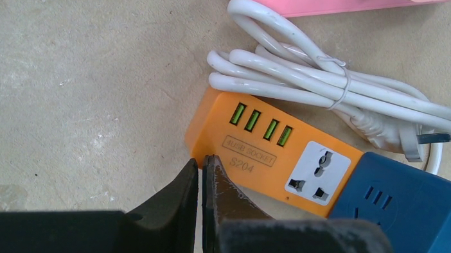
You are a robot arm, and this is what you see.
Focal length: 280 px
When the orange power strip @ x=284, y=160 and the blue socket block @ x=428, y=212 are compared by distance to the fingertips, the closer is the orange power strip.
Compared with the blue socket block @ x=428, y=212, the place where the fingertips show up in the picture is higher.
